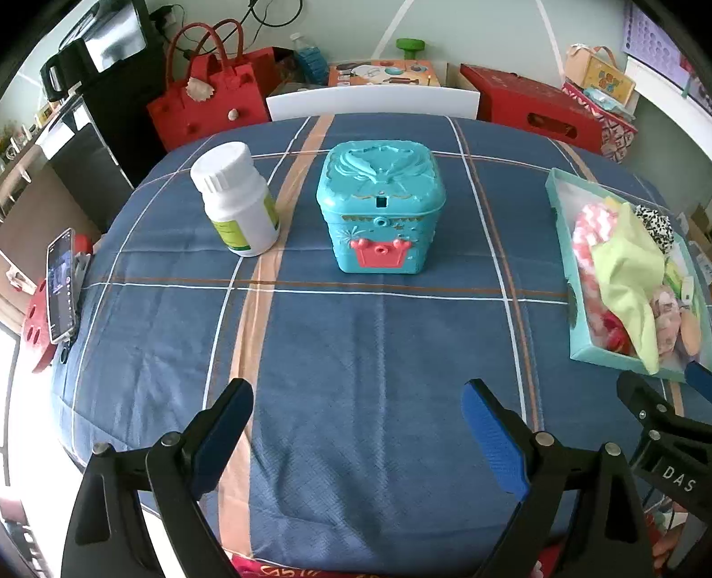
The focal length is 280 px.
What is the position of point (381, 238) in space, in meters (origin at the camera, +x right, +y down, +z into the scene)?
(0.017, -0.034, 0.183)

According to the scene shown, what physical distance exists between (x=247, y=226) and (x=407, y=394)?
0.182 m

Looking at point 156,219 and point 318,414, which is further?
point 156,219

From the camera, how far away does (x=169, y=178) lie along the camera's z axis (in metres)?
0.356

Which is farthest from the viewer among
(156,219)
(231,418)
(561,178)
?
(156,219)

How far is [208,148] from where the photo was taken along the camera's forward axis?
1.295 feet

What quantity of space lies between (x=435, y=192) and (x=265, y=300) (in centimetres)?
15.5

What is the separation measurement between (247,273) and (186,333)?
8.0 centimetres

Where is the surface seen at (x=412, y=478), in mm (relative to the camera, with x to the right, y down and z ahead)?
(36, 118, 140)

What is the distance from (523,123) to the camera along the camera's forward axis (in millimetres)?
435

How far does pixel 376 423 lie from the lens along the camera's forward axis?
6.42 inches

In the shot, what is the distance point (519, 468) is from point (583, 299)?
0.177 metres

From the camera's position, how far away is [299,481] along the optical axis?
14.4 centimetres

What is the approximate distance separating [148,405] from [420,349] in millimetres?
235

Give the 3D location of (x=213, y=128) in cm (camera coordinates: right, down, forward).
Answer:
(-31.2, -36.0, 47.7)

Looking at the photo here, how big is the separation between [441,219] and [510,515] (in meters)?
0.256

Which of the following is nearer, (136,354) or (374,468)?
(374,468)

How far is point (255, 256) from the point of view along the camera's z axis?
0.251 meters

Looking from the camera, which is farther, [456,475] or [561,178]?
[561,178]

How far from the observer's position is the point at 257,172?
0.674 feet

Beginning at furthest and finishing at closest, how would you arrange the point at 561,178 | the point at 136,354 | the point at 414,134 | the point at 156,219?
the point at 414,134, the point at 156,219, the point at 561,178, the point at 136,354

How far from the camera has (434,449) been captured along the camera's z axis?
14.9cm

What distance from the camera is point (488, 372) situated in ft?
0.568
